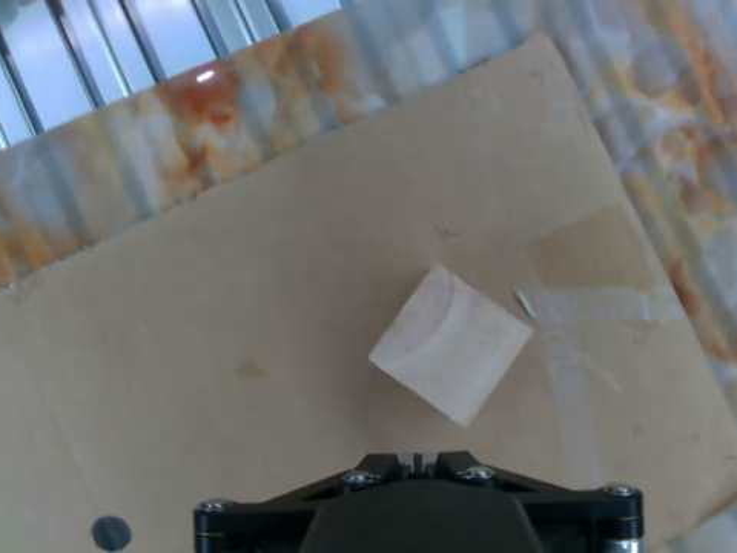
Q1. Jaw opening for the small block? Roughly is fine. Tell me briefly.
A1. About 2in, judging by the image.

Q2. What's the distance from my viewpoint to the small block? Roughly is fine. Tell me briefly.
A2. 13in or so.

